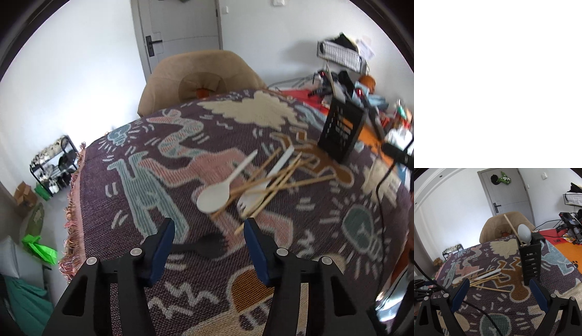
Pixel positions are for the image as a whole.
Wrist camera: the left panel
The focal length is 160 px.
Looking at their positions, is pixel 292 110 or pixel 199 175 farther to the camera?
pixel 292 110

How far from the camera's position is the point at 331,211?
0.606ft

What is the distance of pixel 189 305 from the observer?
0.132m

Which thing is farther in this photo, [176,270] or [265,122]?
[265,122]

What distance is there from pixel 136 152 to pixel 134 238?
0.193 metres

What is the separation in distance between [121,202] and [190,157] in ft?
0.470

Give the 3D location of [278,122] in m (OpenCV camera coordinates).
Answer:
(0.172, -0.141, 0.348)

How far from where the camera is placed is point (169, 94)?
23.57 inches

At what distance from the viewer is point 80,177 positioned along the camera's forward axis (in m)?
0.273

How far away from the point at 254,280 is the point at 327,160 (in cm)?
26.3

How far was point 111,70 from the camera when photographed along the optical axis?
1021 millimetres

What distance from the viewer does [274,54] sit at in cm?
83.2

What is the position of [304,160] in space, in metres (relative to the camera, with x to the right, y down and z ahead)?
(0.178, -0.035, 0.257)

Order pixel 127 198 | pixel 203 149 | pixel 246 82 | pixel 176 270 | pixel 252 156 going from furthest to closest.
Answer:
pixel 246 82, pixel 203 149, pixel 252 156, pixel 127 198, pixel 176 270

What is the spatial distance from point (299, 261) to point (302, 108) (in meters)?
0.498

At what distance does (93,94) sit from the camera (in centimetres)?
107.0

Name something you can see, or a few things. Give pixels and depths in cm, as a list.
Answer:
- black slatted utensil holder (341, 128): 21.0 cm
- black plastic spoon (207, 245): 17.9 cm
- patterned woven blanket (134, 160): 29.4 cm
- white spoon (220, 194): 21.5 cm
- white fork (262, 186): 22.0 cm

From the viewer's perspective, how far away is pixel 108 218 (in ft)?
0.690
